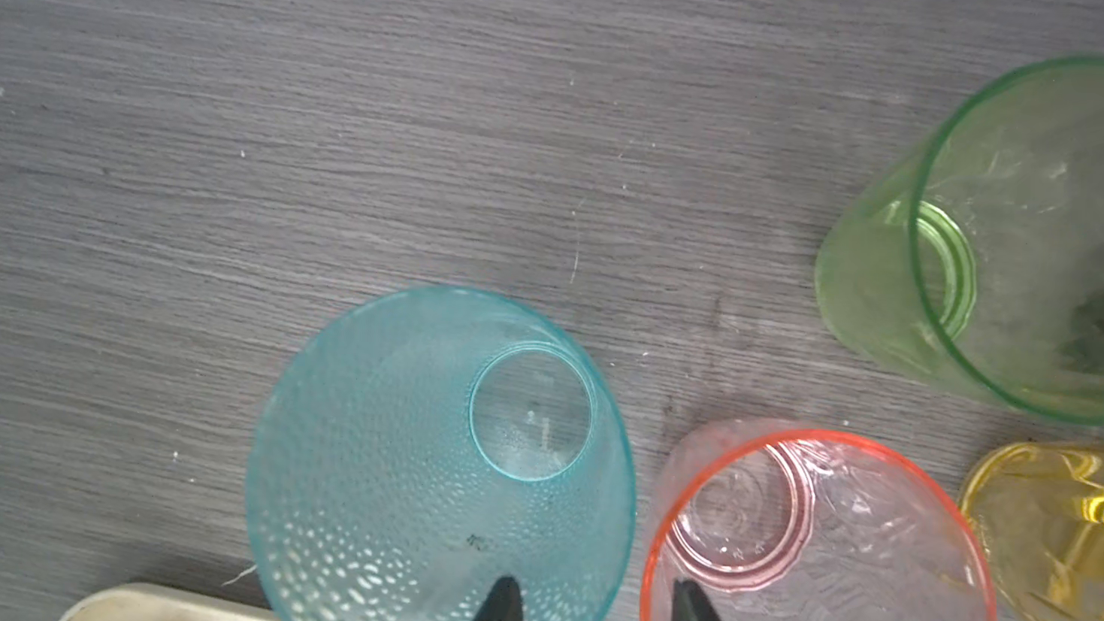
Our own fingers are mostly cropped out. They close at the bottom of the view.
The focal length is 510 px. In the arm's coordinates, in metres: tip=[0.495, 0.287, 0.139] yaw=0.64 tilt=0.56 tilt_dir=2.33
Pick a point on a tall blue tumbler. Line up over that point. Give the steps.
Tall blue tumbler: pixel (487, 464)
Spot straight below the gripper: (615, 589)
Error right in the picture ~ -0.059 m
Error up in the picture ~ 0.004 m
Picture right, in the arm's axes = (cos(yaw), sin(yaw)) = (cos(0.64), sin(0.64)) = (0.802, 0.597)
Picture up, in the arm's axes = (-sin(yaw), cos(yaw)) = (-0.597, 0.802)
Move = error right * picture right + error up * picture up = -0.059 * (0.802, 0.597) + 0.004 * (-0.597, 0.802) = (-0.050, -0.032) m
New position = tip + move = (0.495, 0.287) + (-0.050, -0.032) = (0.445, 0.255) m
Length of the move = sqrt((-0.050)**2 + (-0.032)**2) = 0.059 m
Already lined up (within 0.02 m)? 0.059 >= 0.02, so no
